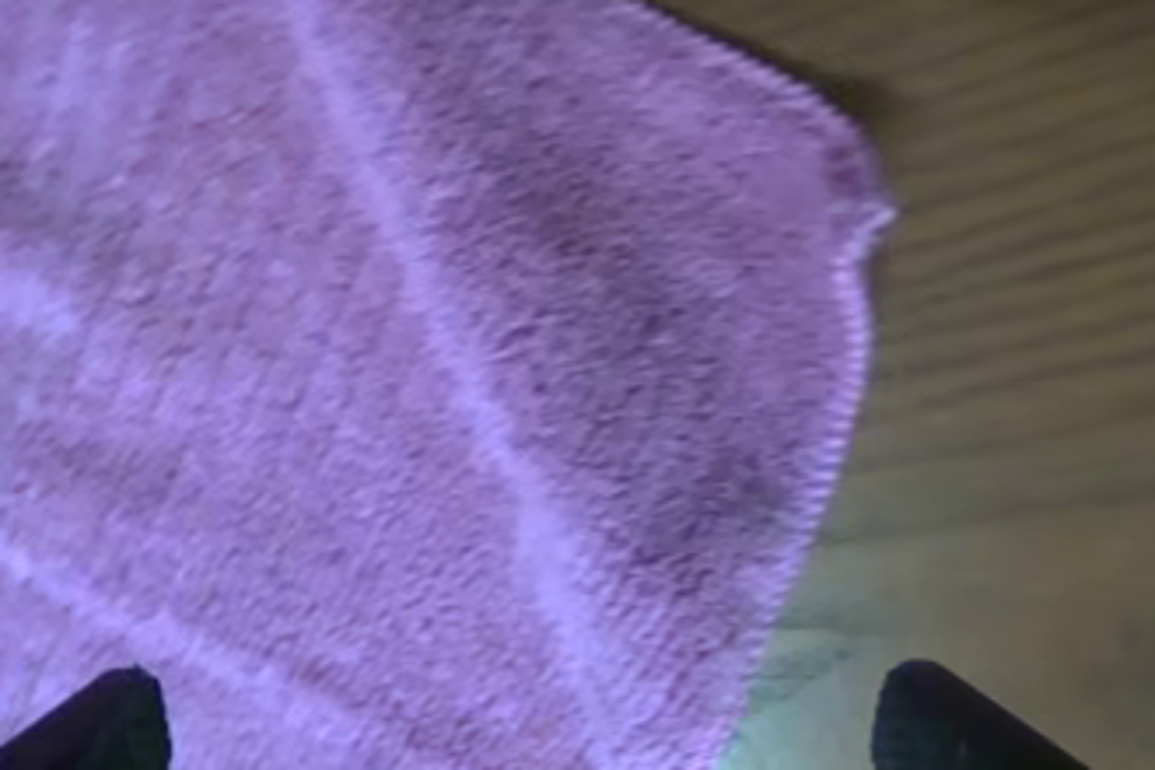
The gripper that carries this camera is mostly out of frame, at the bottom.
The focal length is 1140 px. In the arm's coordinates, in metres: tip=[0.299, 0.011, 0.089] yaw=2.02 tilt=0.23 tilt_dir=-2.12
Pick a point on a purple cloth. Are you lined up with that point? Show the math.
Purple cloth: pixel (110, 264)
Where the gripper would land: (587, 406)
Gap right in the image ≈ -0.084 m
Gap up in the image ≈ 0.022 m
Image right, in the arm's axes = (cos(yaw), sin(yaw)) = (cos(2.02), sin(2.02)) = (-0.434, 0.901)
Image up, in the arm's axes = (-sin(yaw), cos(yaw)) = (-0.901, -0.434)
Move = gap right × image right + gap up × image up = -0.084 × (-0.434, 0.901) + 0.022 × (-0.901, -0.434) = (0.017, -0.085) m
Target = tip + move = (0.299, 0.011) + (0.017, -0.085) = (0.316, -0.074) m
Distance to move = √(0.017² + (-0.085)²) = 0.087 m
Lined up (within 0.02 m)? 0.087 ≥ 0.02, so no
